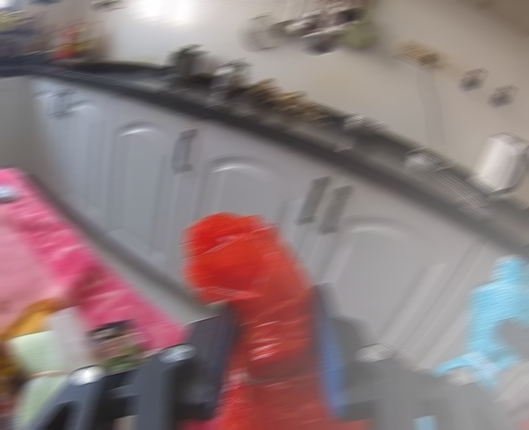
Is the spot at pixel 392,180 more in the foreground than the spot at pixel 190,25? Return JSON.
{"value": true}
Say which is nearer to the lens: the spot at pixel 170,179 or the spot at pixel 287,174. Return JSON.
{"value": "spot at pixel 287,174"}
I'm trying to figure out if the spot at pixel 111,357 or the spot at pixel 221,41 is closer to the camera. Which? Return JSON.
{"value": "spot at pixel 111,357"}
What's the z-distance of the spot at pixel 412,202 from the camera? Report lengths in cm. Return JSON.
{"value_cm": 62.8}
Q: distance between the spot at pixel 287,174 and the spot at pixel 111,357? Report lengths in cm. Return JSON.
{"value_cm": 58.2}
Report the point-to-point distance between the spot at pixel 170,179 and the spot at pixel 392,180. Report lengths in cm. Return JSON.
{"value_cm": 63.5}
